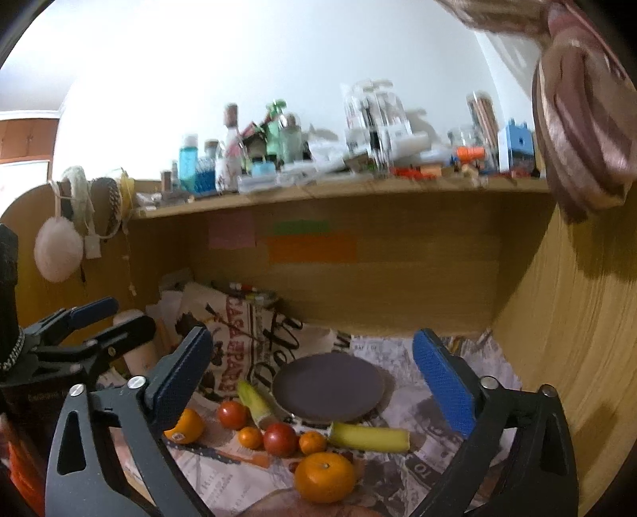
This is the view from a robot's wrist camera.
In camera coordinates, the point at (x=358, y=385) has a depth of 15 in.
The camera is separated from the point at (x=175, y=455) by 9 in.
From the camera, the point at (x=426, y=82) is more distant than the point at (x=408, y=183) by 5 in.
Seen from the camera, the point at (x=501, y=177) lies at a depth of 8 in.
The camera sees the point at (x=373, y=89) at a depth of 15 in.
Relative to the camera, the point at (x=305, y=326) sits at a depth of 20 in.
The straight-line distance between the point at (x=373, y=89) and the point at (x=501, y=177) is 12 in.
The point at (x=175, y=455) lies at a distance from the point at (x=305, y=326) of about 14 in.
